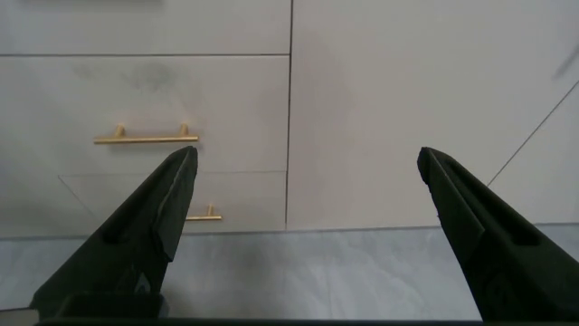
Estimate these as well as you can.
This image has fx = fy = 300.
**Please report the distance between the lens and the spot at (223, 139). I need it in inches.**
20.2 in

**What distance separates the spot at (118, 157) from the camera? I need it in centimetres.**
53.0 cm

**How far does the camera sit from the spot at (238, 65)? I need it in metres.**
0.405 m

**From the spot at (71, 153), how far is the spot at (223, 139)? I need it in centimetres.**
26.9 cm

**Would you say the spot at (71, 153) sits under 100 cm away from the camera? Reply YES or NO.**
YES

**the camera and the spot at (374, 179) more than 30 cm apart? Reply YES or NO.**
YES

